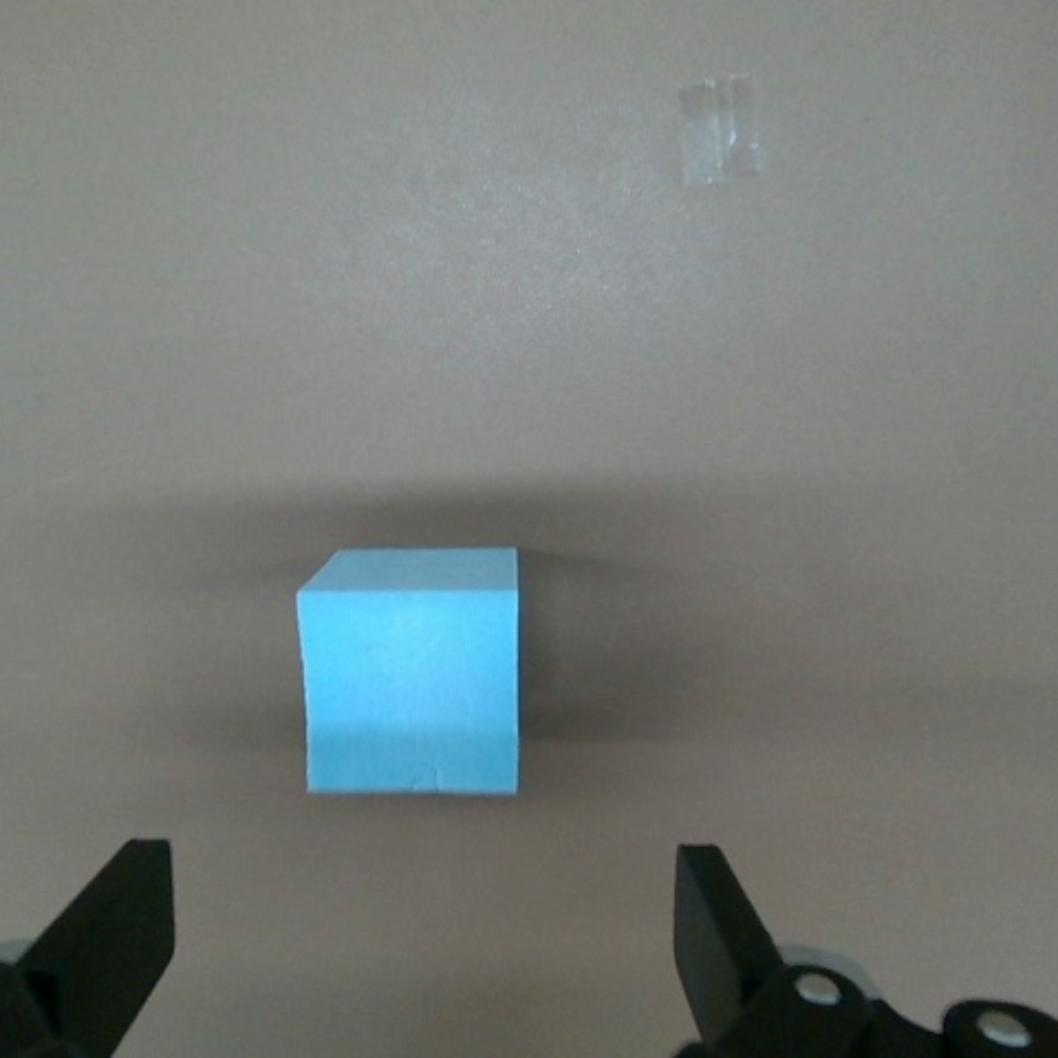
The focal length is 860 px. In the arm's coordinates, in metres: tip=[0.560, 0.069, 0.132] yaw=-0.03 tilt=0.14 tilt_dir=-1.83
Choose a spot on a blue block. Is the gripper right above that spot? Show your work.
Blue block: at (408, 633)
Spot straight below the gripper: (451, 703)
Offset right in the image ~ -0.011 m
Offset up in the image ~ 0.020 m
Image right, in the arm's axes = (cos(yaw), sin(yaw)) = (cos(-0.03), sin(-0.03)) = (1.000, -0.030)
Image up, in the arm's axes = (-sin(yaw), cos(yaw)) = (0.030, 1.000)
Move = offset right * image right + offset up * image up = -0.011 * (1.000, -0.030) + 0.020 * (0.030, 1.000) = (-0.010, 0.020) m
Goal = tip + move = (0.560, 0.069) + (-0.010, 0.020) = (0.550, 0.089) m
Distance to move = sqrt((-0.010)**2 + 0.020**2) = 0.022 m
Lined up (within 0.02 m)? 0.022 >= 0.02, so no
